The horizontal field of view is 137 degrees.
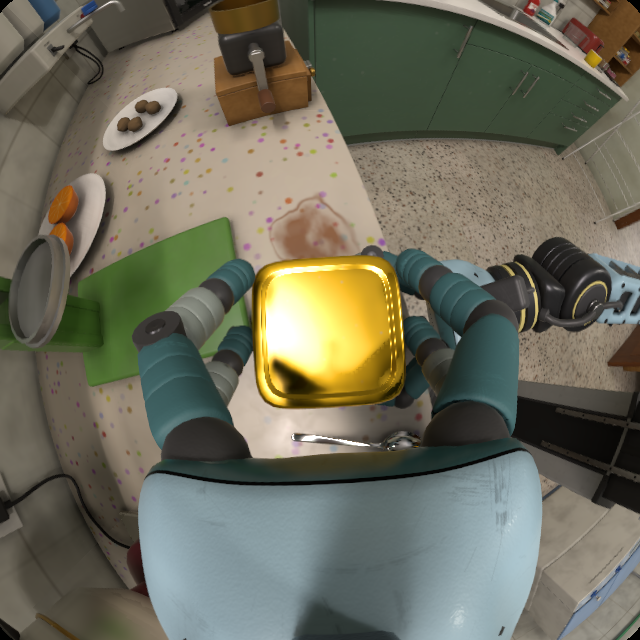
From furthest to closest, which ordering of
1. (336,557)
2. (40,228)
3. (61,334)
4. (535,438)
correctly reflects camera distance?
(535,438) > (40,228) > (61,334) > (336,557)

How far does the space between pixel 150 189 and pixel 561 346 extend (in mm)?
1895

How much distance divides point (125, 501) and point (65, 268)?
332 millimetres

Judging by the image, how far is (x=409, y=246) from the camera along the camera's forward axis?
117.4 centimetres

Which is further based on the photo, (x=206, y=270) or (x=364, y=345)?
(x=206, y=270)

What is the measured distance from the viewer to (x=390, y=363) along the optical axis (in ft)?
0.421

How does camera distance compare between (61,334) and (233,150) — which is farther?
(233,150)

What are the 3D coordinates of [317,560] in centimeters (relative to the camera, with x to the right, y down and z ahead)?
(0.0, 2.8, 2.2)

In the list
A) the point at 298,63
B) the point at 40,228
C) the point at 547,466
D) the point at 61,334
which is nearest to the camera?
the point at 61,334

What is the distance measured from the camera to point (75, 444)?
0.830ft

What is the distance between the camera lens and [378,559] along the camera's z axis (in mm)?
21

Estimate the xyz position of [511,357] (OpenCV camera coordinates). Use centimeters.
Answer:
(4.7, 0.9, 5.3)

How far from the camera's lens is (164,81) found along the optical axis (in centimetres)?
32.4

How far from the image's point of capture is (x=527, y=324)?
0.533ft

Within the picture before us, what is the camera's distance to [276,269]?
0.439 feet

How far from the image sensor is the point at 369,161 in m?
1.226

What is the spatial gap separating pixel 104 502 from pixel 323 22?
1265 mm

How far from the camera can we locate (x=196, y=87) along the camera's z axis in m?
0.317

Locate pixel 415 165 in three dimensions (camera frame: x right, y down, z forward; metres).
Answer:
(0.521, -0.842, 1.227)

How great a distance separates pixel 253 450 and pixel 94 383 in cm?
22.6

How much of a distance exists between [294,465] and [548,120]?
6.961 feet

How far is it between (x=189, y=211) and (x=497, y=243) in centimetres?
146.0
